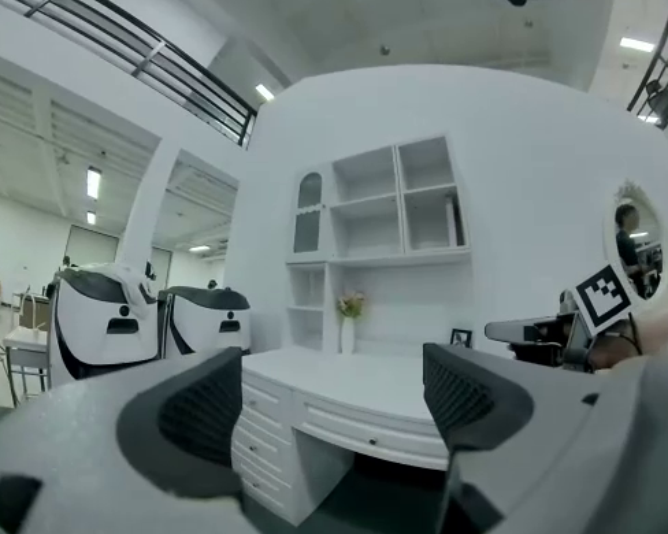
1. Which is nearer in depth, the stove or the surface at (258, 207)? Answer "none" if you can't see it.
none
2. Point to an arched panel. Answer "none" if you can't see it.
(310, 211)
